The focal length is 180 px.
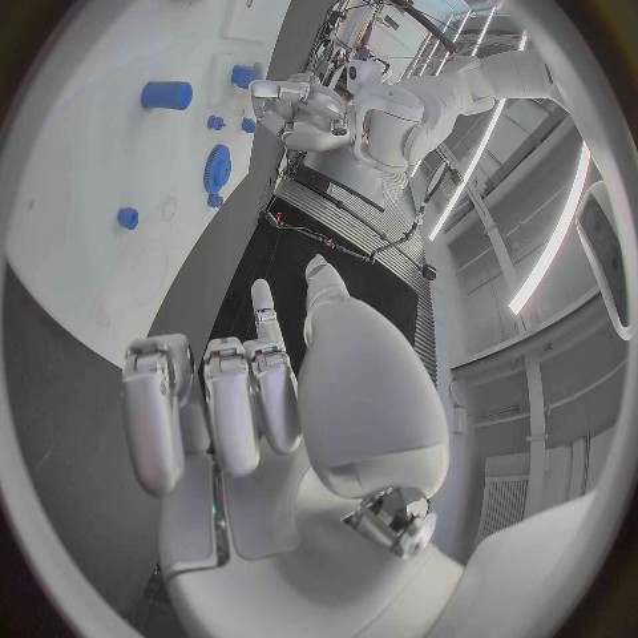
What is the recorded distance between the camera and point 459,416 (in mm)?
1566

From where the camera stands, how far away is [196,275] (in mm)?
297

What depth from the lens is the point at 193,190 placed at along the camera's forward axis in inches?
7.23

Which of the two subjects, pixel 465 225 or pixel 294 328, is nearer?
pixel 294 328

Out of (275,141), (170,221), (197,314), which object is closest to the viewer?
(170,221)

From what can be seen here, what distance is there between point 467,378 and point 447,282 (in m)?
1.204

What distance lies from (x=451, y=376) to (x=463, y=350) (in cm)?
53.5

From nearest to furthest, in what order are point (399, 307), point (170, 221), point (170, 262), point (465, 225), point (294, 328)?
point (170, 221)
point (170, 262)
point (294, 328)
point (399, 307)
point (465, 225)

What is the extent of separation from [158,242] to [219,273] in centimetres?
31.0

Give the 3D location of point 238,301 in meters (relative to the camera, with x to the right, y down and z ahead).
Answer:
(-0.398, -0.079, 0.904)

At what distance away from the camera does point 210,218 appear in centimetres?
26.9

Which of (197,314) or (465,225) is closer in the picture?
(197,314)

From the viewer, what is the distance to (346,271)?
3.954 feet

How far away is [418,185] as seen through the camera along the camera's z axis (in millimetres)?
3084

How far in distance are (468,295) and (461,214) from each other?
1397 millimetres

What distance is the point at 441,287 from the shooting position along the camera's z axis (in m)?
2.217

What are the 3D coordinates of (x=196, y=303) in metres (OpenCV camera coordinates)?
(-0.254, -0.027, 0.339)

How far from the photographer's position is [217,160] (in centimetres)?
19.1

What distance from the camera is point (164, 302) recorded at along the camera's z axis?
8.12 inches

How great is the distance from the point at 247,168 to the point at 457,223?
13.089 feet

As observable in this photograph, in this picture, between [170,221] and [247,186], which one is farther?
[247,186]

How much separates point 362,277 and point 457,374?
1794 mm

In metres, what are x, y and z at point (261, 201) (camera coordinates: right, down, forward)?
(-0.200, -0.365, 0.617)
